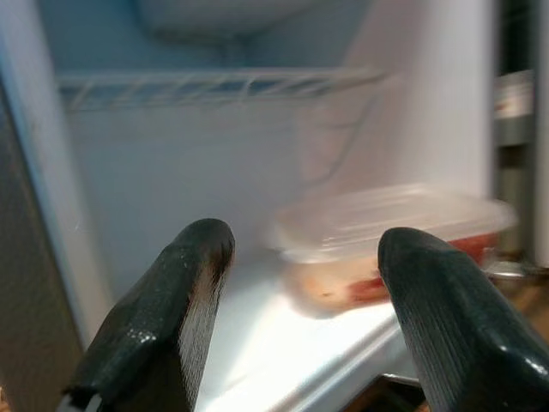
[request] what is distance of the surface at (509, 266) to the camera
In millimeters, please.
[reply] 326 mm or so.
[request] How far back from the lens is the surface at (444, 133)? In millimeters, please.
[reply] About 344 mm from the camera.
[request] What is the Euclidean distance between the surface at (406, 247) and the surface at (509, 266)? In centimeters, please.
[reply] The distance is about 31.0 cm.
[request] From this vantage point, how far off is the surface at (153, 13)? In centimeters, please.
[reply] The camera is 41.2 cm from the surface at (153, 13).
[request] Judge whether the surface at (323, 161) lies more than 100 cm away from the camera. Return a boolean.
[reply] false
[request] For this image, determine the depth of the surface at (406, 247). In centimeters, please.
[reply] Roughly 8.4 cm.
